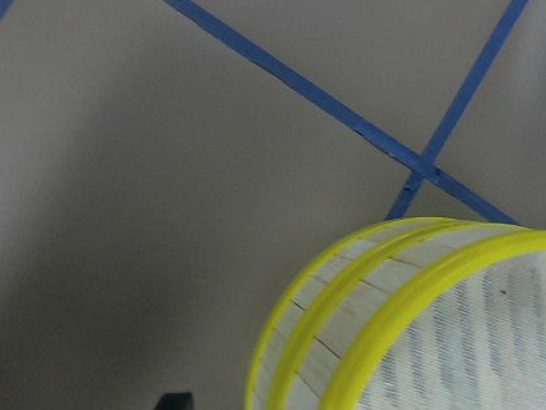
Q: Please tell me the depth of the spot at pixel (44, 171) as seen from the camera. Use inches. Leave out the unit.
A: 12.6
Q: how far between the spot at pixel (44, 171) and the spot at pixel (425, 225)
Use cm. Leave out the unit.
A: 20.4
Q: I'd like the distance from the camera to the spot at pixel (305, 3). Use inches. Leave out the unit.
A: 13.6
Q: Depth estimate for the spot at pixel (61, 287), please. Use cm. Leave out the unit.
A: 32.3
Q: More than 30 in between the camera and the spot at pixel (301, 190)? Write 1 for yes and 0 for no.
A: 0
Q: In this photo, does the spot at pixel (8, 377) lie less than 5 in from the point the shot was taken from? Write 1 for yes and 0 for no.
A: 0
